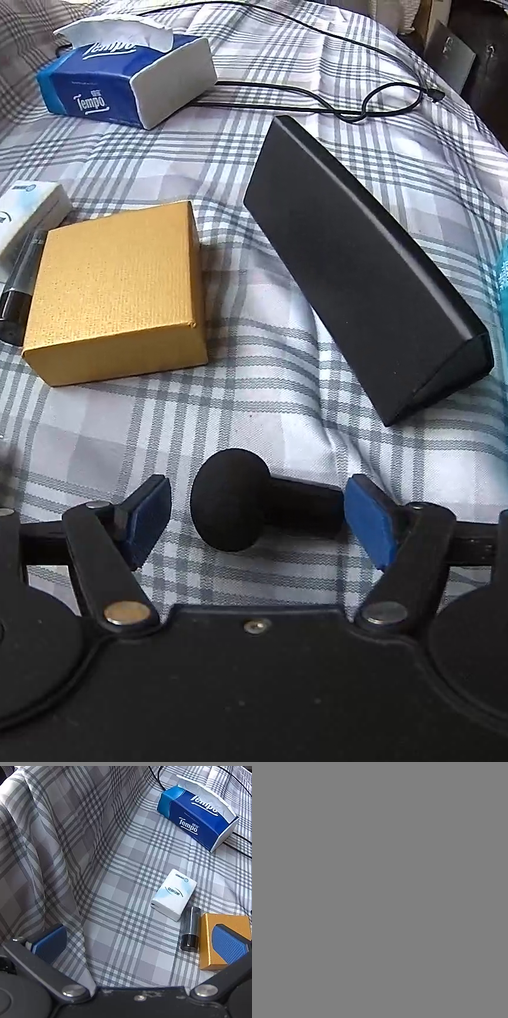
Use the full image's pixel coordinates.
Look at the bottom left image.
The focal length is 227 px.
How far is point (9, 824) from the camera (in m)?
0.213
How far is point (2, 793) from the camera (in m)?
0.205
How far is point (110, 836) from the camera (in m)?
0.422
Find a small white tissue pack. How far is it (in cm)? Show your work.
Pixel: (174, 893)
Endpoints: (163, 914), (185, 875)
Apparent span = √((185 - 163)² + (914 - 875)²) = 45 px
Actual span ≈ 7.7 cm
Distance = focal length × actual span / apparent span = 227 × 7.7 / 45 = 38.8 cm
